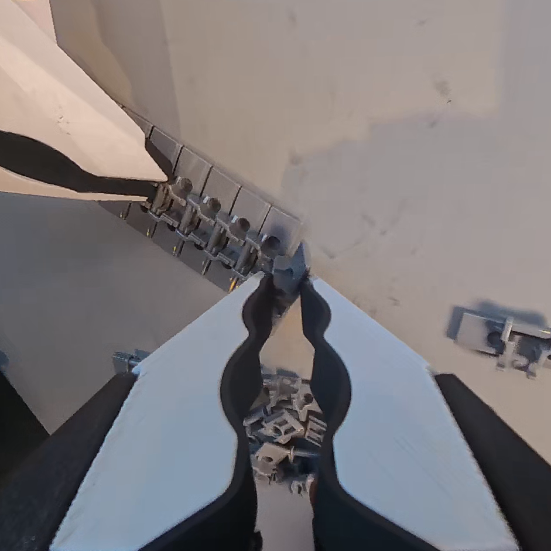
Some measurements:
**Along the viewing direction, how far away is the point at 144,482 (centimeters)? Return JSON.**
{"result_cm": 7.0}

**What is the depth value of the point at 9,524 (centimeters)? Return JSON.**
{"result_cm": 6.4}

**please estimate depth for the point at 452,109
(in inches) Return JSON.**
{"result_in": 5.0}

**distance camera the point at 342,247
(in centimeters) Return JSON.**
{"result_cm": 15.2}

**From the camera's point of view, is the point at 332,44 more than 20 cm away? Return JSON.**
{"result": false}

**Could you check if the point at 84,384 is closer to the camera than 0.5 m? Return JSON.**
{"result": true}

